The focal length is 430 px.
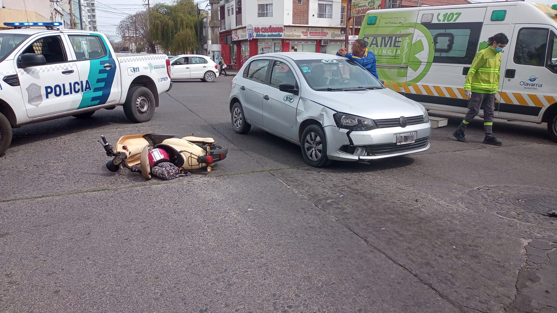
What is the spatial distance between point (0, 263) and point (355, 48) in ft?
22.8

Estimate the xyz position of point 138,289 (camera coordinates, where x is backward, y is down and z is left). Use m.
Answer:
(-3.17, 0.98, 1.03)

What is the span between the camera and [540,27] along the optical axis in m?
8.44

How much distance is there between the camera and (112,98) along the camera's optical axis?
884 cm

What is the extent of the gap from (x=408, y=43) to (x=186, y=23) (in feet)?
149

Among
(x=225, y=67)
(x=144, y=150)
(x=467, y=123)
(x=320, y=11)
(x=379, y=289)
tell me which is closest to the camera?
(x=379, y=289)

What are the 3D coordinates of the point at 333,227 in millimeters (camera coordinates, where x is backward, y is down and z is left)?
(-4309, 702, -547)

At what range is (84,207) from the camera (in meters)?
4.76

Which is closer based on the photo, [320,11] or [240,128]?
[240,128]

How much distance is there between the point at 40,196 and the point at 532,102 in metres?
8.68

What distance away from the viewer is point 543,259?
12.2 feet

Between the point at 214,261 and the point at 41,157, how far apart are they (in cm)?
463

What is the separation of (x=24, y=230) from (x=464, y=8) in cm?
929

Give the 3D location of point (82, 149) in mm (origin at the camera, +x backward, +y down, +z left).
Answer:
(-7344, -112, 3319)

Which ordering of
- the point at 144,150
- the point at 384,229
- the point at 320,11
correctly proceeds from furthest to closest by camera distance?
the point at 320,11, the point at 144,150, the point at 384,229

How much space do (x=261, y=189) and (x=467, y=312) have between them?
2.93 meters

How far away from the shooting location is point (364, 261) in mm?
3631

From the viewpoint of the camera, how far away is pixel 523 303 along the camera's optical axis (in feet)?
10.1

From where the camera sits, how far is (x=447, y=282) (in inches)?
132

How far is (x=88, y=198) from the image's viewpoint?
5.05 metres

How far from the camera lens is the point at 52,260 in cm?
360

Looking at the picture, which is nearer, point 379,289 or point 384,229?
point 379,289
